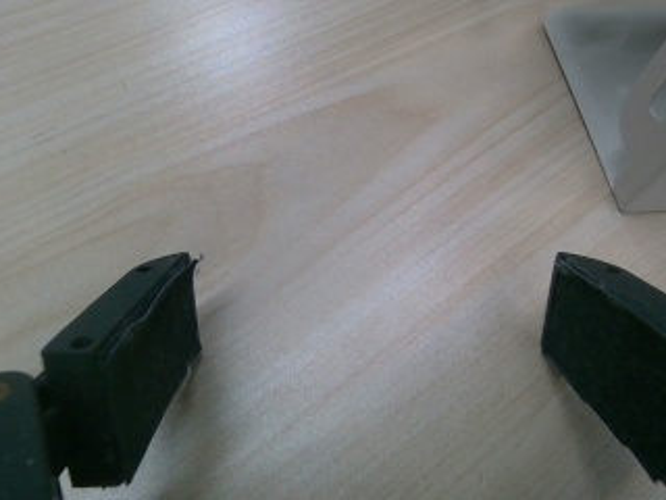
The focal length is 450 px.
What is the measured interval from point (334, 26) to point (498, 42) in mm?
57

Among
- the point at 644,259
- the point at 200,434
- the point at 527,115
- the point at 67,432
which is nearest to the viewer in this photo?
the point at 67,432

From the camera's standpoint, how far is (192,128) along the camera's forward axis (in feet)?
0.44

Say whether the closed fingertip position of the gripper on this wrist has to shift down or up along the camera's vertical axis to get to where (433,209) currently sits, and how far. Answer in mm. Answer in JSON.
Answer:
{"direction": "up", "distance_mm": 18}

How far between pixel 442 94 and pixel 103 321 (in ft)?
0.40

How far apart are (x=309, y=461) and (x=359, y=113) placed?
0.10 m

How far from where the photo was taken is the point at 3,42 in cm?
15.3

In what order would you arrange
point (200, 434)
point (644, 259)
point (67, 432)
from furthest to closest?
point (644, 259)
point (200, 434)
point (67, 432)

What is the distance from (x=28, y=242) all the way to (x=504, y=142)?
135 millimetres

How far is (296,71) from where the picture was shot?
148 millimetres

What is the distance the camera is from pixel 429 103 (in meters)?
0.14

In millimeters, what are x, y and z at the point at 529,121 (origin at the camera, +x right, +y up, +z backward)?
(60, 39, -139)

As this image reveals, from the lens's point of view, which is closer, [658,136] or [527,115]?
[658,136]

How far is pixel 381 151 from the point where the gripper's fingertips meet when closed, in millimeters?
41

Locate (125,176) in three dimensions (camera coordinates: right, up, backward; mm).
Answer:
(-59, 21, -126)

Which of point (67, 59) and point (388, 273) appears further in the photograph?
point (67, 59)

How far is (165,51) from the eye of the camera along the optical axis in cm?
15.2

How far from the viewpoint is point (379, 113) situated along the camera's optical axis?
13.9cm

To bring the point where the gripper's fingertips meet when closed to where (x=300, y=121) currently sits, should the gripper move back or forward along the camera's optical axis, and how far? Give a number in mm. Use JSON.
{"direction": "forward", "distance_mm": 24}

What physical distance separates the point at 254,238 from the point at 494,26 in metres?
0.12

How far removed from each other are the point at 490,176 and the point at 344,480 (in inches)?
3.46

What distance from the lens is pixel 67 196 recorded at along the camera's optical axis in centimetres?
12.2

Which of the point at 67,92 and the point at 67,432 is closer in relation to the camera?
the point at 67,432

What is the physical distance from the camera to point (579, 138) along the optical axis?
0.14 metres

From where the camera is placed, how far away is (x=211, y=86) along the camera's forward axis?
0.472 feet

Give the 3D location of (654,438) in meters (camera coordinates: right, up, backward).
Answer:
(0.047, -0.027, -0.066)

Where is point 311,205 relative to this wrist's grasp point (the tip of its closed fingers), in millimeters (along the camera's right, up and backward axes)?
(-14, 20, -9)
